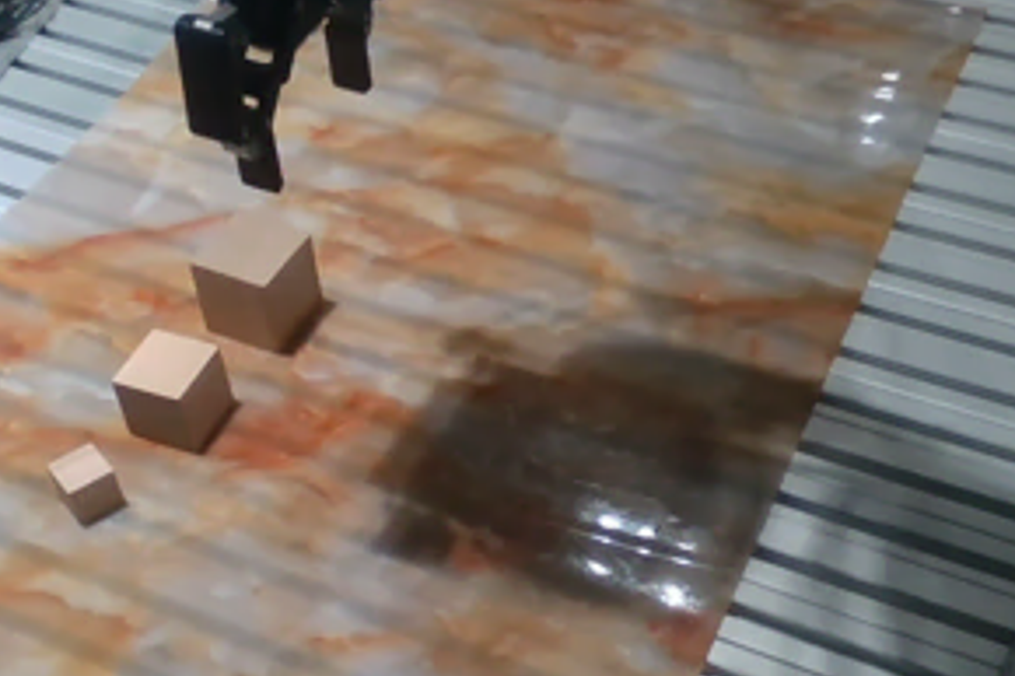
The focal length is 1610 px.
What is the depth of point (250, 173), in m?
0.794
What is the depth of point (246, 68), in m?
0.764
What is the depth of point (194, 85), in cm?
74.2
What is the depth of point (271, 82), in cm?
76.0
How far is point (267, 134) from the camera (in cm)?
77.8
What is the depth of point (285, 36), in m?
0.755
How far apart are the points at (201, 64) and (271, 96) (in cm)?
4.2
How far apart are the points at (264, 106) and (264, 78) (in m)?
0.013
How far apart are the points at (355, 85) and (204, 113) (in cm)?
12.3
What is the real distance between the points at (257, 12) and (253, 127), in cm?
5.5
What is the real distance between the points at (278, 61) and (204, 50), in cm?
4.2
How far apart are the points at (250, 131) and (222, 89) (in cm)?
3.7
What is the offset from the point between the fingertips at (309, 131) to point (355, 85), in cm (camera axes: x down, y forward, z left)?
-2.9, 2.3, -2.1
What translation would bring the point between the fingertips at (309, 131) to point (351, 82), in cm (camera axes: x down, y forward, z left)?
-3.1, 2.2, -2.0
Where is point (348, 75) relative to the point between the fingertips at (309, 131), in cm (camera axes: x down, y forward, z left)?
-3.4, 2.0, -1.8
